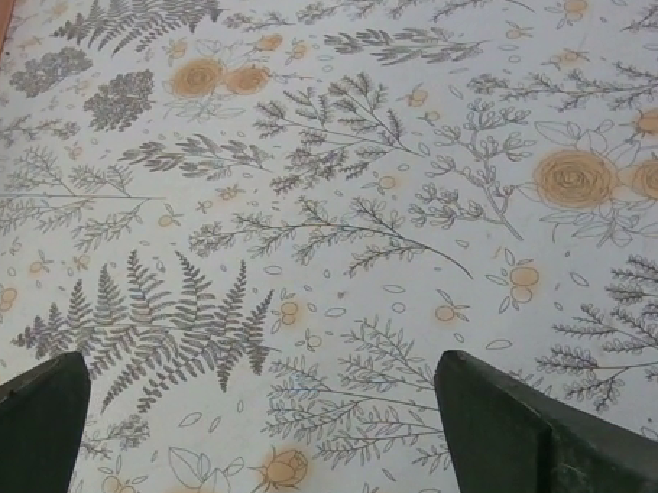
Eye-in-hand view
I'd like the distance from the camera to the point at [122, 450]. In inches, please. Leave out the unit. 11.7
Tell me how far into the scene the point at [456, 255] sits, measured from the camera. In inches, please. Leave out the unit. 12.9
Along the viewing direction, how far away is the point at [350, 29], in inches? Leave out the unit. 17.6
